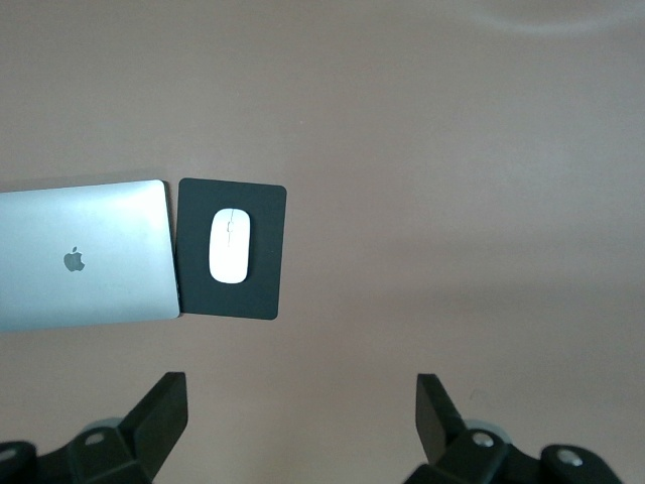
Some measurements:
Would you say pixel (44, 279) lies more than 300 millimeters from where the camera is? yes
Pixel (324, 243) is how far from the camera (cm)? I'd estimate 60.2 centimeters.
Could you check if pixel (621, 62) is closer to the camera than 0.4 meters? no
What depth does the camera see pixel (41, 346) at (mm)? Its depth is about 609 millimeters.
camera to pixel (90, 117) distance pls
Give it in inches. That's 22.7 inches.
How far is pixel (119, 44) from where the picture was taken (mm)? Its depth is about 568 millimeters.
